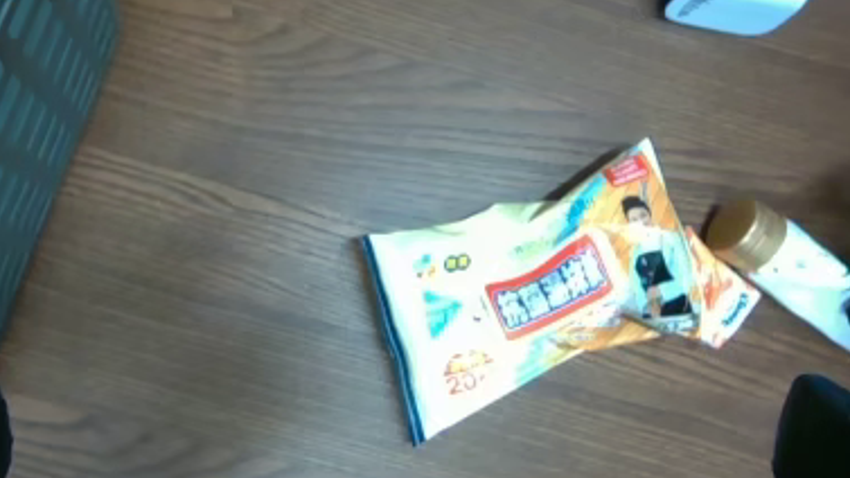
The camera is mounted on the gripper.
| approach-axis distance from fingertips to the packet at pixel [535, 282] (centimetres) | 31.7 |
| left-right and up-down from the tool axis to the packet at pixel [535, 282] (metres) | right: 0.100 / down: 0.207 |
